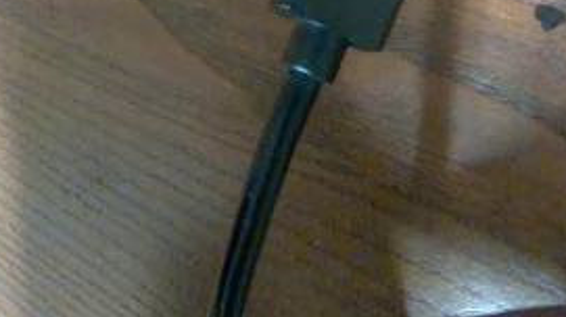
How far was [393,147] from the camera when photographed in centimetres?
11.5

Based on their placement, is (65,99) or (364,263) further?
(65,99)

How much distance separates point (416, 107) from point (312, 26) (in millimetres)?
34

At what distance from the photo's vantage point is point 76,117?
0.491 ft

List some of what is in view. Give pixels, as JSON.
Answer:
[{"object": "black cable", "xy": [257, 215]}]

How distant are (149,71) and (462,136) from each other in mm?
64

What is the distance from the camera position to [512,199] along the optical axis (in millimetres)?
107

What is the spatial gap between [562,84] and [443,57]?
0.057 ft

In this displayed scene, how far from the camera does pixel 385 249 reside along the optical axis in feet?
0.387

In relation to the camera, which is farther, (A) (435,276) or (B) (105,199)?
(B) (105,199)

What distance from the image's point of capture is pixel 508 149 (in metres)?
0.107

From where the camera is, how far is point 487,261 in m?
0.110

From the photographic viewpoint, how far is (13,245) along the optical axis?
0.546 feet

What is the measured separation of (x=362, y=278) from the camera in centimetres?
12.1

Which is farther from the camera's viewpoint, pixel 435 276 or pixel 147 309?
pixel 147 309

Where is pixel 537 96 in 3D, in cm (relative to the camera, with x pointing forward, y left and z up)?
(10.4, -3.7, 0.9)

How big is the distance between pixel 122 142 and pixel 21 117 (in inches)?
1.27

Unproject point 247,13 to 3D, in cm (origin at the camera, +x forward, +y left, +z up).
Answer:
(12.5, 0.7, 2.6)
